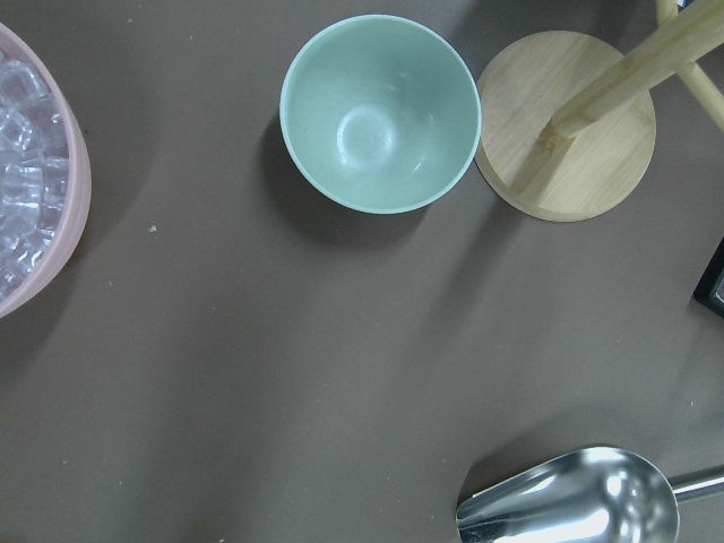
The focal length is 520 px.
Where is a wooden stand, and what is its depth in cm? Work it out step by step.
Location: (567, 147)
Opposite edges: (588, 36), (630, 191)
Span in the image = sqrt((630 - 588)^2 + (191 - 36)^2) = 161 px
True span ≈ 12.7 cm
Distance = focal length * true span / span in the image = 520 * 12.7 / 161 = 41.0 cm
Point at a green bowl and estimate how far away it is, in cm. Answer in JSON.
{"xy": [380, 118], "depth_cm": 39.2}
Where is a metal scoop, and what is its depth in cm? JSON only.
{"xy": [594, 494], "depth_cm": 37.5}
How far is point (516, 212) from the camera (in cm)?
40.8
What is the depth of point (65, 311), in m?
0.371
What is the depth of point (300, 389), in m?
0.383
